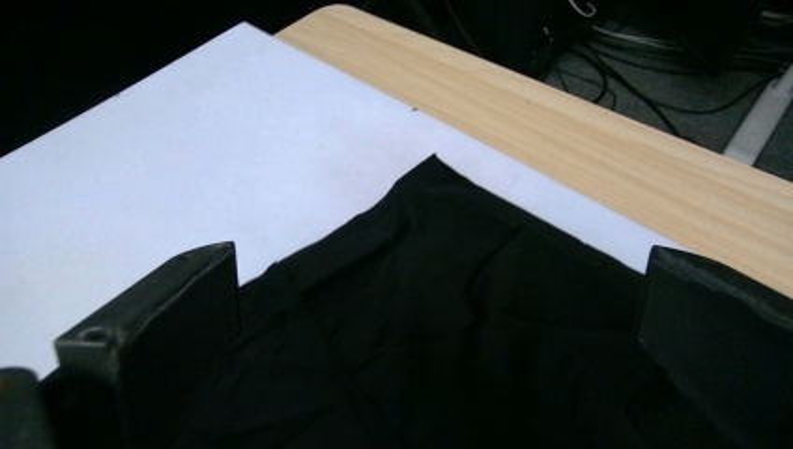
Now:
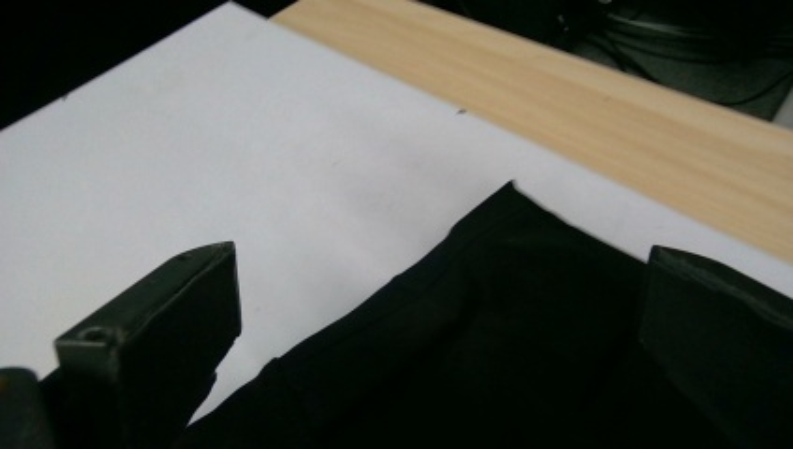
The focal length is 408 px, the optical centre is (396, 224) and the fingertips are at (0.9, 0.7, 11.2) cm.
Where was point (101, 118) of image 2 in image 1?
[147, 111]
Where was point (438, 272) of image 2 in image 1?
[383, 210]
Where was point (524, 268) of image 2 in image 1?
[438, 208]
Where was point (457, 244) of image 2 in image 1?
[395, 193]
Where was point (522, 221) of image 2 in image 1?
[439, 179]
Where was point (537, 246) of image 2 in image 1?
[448, 195]
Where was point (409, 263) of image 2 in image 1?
[367, 208]
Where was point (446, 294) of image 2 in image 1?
[386, 223]
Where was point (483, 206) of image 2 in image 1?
[414, 170]
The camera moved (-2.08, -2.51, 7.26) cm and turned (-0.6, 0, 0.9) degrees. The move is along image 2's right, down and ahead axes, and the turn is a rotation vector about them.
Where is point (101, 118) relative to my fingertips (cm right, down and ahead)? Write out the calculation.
Same point in image 1: (147, 111)
Lens distortion: small
Corrected for the turn = (147, 111) rotated by (0.6, 0, -0.9) degrees = (144, 110)
Parallax in x = 144 - 101 = 43 px
Pixels from centre = 144 - 396 = -252 px
Depth = (focal length · move right - pixels from centre · move ahead) / parallax = (408 · (-2.08) - (-252) · 7.26) / 43 = (-848.64 - (-1829.52)) / 43 = 980.88 / 43 = 22.8 cm
Right of the camera = (x - centre x) · depth / focal length = (101 - 396) · 22.8 / 408 = -16.5 cm
Down from the camera = (y - centre y) · depth / focal length = (118 - 224) · 22.8 / 408 = -5.9 cm
From the fingertips = (right, down, depth) - fingertips = (-16.5, -5.9, 22.8) - (0.9, 0.7, 11.2) = (-17.4, -6.6, 11.6) cm
Between the fingers? no
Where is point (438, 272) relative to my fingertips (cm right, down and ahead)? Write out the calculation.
Same point in image 1: (383, 210)
Lens distortion: small
Corrected for the turn = (383, 210) rotated by (0.6, 0, -0.9) degrees = (383, 206)
Parallax in y = 206 - 272 = -66 px
Pixels from centre = 206 - 224 = -18 px
Depth = (focal length · move down - pixels from centre · move ahead) / parallax = (408 · (-2.51) - (-18) · 7.26) / (-66) = (-1024.08 - (-130.68)) / (-66) = -893.4 / (-66) = 13.5 cm
Right of the camera = (x - centre x) · depth / focal length = (438 - 396) · 13.5 / 408 = 1.4 cm
Down from the camera = (y - centre y) · depth / focal length = (272 - 224) · 13.5 / 408 = 1.6 cm
From the fingertips = (right, down, depth) - fingertips = (1.4, 1.6, 13.5) - (0.9, 0.7, 11.2) = (0.5, 0.9, 2.3) cm
Between the fingers? no
